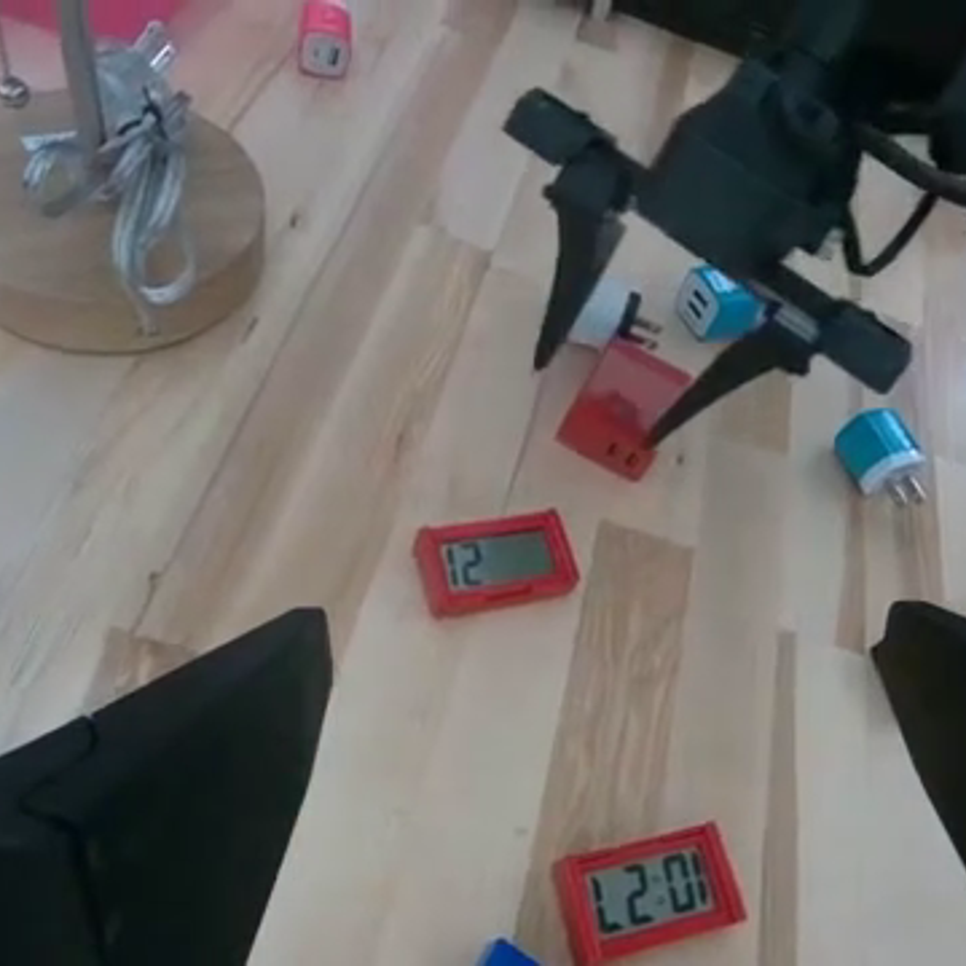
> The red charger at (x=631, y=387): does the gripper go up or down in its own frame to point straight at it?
You'd move down.
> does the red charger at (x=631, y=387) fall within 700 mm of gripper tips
Yep
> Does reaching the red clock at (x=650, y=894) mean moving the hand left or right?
Right!
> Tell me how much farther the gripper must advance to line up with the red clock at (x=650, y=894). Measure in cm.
14.6 cm in the pointing direction.
